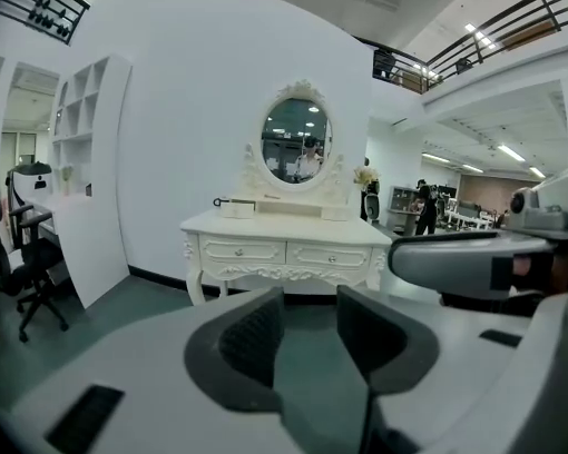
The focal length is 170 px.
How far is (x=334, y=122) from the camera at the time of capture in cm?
90.8

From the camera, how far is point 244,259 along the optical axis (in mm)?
763

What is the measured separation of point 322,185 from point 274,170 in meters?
0.327

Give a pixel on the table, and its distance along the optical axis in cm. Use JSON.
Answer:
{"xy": [287, 226], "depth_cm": 82.1}

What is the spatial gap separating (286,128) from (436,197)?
12.986 ft

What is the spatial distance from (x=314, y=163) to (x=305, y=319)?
115.3cm

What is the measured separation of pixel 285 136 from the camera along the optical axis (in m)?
0.995

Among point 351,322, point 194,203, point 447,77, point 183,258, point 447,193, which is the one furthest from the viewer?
point 447,193

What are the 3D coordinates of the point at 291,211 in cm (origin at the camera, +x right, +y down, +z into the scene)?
(4.3, -9.2, 103.3)

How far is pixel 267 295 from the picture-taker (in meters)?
0.108

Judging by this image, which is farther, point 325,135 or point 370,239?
point 325,135

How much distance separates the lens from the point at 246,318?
0.271 feet

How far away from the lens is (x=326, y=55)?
2.525 ft

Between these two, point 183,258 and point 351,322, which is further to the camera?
point 183,258

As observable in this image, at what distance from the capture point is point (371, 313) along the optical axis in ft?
0.247

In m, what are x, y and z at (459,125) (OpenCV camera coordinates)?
(3.684, -2.124, 1.996)

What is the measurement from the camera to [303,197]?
3.489ft

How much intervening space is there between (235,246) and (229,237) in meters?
0.047
